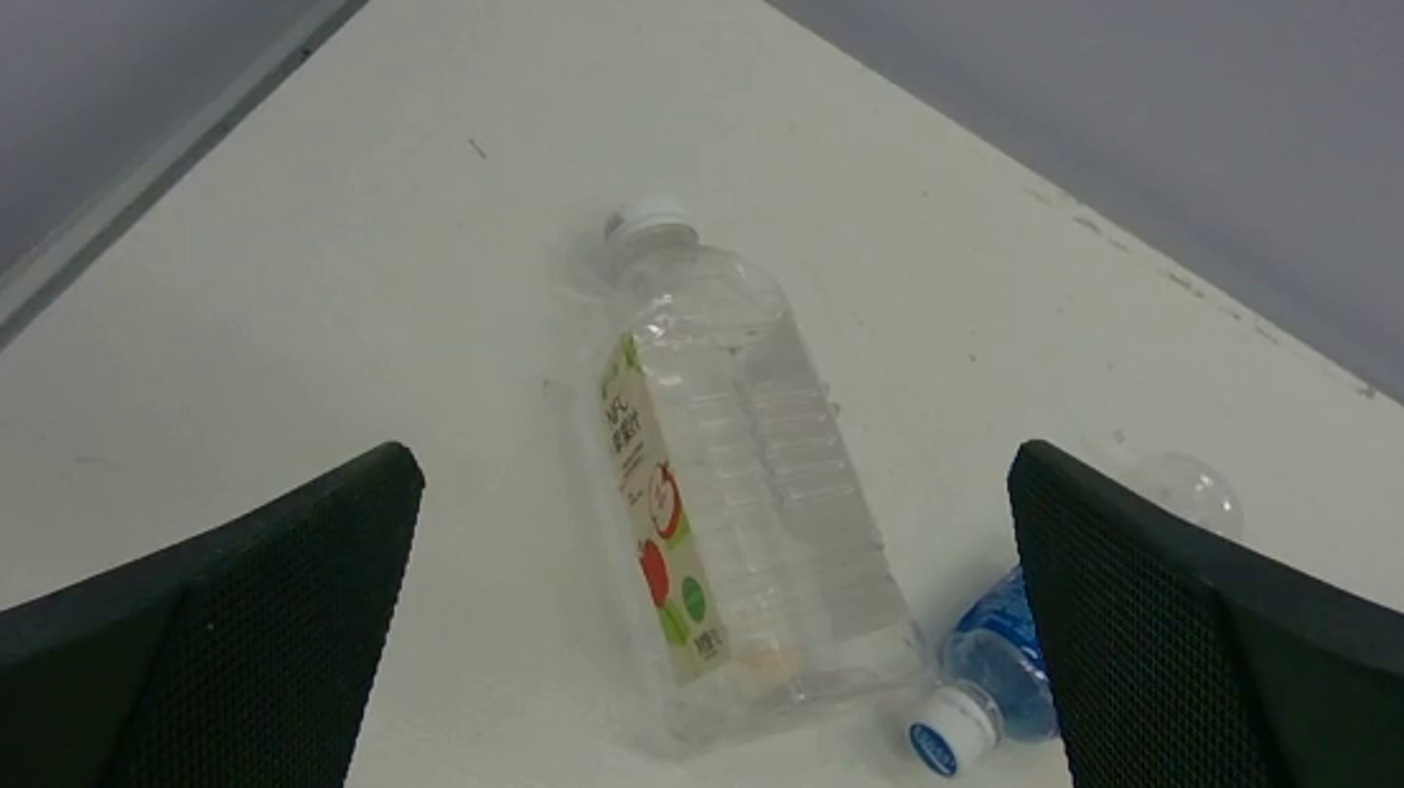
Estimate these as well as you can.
(1) Give your best guess for how wide the white cap at x=952, y=733 is. In cm, please. Leave out the unit.
Solution: 3.3
